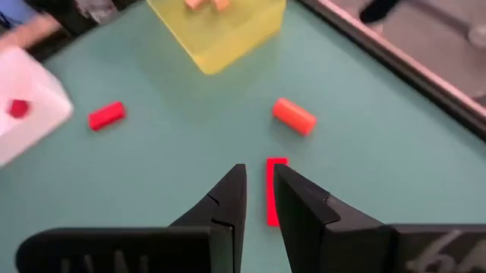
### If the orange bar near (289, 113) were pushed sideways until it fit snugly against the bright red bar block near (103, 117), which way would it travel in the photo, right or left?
Left.

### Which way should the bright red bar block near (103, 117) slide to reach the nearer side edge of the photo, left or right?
Left.

